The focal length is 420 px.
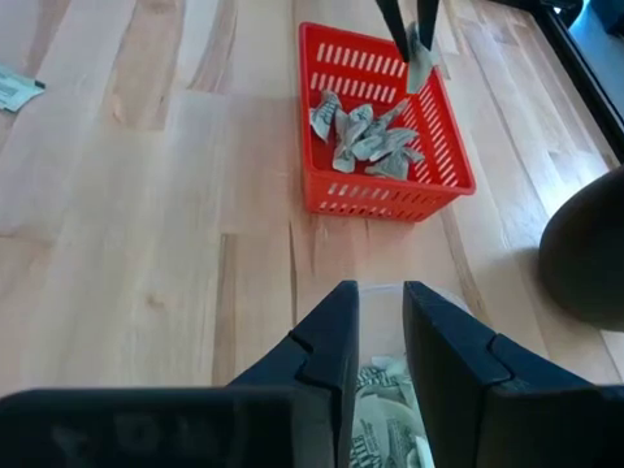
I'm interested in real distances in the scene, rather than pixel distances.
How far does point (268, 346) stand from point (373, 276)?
8.4 centimetres

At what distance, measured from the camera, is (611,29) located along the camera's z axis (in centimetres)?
273.6

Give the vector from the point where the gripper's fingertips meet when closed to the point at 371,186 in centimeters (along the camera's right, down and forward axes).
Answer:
(1.6, -4.7, 15.1)

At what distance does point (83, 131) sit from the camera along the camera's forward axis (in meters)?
0.291

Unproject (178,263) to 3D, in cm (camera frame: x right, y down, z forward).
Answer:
(-7.7, 1.7, 25.5)

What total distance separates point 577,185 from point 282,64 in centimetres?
29.8

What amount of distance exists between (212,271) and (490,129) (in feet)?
0.982

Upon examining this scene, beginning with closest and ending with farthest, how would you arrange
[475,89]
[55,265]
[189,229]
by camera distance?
[55,265] < [189,229] < [475,89]

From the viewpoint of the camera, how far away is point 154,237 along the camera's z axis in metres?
0.260

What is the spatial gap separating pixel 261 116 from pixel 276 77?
5.2cm

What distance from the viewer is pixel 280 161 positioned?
314mm

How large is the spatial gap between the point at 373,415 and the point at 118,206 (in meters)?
0.191

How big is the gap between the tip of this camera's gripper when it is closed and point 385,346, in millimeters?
155

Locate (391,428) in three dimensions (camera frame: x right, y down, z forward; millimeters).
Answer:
(41, 98, 211)

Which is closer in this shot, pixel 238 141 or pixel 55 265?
pixel 55 265

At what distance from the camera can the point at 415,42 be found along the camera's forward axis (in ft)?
0.895

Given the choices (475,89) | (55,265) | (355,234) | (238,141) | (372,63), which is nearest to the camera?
(55,265)

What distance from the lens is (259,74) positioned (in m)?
0.362

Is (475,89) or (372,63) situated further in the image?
(475,89)

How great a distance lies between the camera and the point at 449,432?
0.073 m

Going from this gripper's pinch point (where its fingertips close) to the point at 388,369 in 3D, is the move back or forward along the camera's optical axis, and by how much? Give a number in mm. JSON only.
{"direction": "forward", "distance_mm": 130}

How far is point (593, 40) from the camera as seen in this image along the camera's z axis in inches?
104.58

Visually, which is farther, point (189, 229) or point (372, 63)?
point (372, 63)

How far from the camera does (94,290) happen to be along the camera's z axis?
23.6cm

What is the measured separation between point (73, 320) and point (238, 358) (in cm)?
8.5

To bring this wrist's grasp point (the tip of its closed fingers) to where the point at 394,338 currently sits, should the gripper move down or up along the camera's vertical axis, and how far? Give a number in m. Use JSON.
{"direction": "down", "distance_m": 0.046}

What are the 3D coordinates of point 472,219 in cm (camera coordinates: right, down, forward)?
(12.8, -1.2, 32.9)
